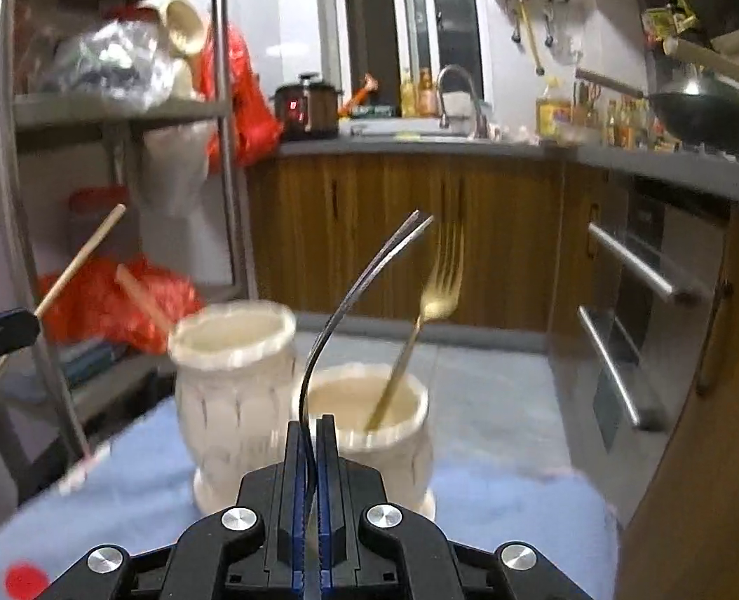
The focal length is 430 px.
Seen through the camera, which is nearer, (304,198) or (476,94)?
(304,198)

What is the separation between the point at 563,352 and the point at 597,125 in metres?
0.980

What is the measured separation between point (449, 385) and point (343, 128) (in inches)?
48.88

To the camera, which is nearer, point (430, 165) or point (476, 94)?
point (430, 165)

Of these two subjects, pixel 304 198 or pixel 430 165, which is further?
pixel 304 198

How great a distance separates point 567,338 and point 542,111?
3.352 feet

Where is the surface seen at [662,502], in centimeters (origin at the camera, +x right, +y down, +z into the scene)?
(43.4, 27.6, 46.5)

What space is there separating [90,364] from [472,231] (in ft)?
4.224

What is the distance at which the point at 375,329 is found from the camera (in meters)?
1.732

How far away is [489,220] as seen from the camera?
1482 mm

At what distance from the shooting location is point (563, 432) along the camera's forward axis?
1.154 m

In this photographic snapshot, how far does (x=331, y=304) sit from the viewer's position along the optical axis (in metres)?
1.742

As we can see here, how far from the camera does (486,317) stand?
1.610 metres

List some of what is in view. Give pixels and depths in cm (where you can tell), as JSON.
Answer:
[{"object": "white ceramic two-pot holder", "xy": [242, 404], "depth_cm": 23.3}, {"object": "gold fork", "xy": [425, 313]}, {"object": "metal shelf rack", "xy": [4, 159], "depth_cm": 35.8}, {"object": "silver fork", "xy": [348, 299]}, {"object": "chopstick", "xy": [144, 299]}, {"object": "blue cartoon cloth", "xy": [144, 495], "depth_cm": 29.0}]

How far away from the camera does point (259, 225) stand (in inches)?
66.83

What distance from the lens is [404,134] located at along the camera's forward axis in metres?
1.884

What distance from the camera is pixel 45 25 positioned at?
0.484 metres

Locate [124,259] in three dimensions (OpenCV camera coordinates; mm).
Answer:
(-534, -96, 837)
